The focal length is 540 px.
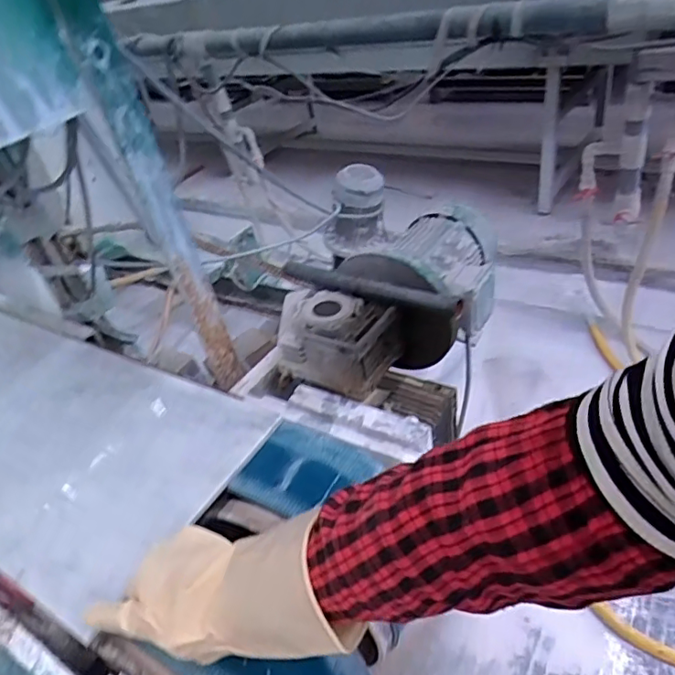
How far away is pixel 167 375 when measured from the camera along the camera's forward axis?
0.776 metres

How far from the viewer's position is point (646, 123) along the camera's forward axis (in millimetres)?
1550

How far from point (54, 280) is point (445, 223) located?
69.8 centimetres

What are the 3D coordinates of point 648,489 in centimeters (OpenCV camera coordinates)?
(12.0, 5.9, 20.7)

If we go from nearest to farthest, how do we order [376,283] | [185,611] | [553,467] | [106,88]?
[553,467] → [185,611] → [106,88] → [376,283]

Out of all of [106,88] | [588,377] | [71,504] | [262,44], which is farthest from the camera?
[588,377]

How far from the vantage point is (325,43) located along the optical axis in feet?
6.546

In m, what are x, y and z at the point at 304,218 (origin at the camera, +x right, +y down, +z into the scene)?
(-0.170, -0.607, 2.729)

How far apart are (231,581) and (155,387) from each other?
1.402 ft

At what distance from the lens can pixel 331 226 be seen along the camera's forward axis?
5.893 feet

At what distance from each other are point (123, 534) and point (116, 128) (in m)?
0.439

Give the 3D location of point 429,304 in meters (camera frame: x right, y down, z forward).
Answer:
(0.119, -0.043, 0.693)

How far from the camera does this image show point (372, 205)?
5.993 ft

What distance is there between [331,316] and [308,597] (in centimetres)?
41.4

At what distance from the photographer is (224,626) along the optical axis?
0.407 meters

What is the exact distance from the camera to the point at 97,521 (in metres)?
0.597

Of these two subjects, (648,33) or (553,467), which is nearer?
(553,467)

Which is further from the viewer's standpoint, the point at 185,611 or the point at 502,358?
the point at 502,358

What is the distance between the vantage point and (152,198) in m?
0.657

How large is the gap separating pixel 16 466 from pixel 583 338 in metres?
1.918

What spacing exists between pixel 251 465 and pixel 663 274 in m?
2.138

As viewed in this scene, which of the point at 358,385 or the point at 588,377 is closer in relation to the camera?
the point at 358,385

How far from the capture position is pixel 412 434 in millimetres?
668
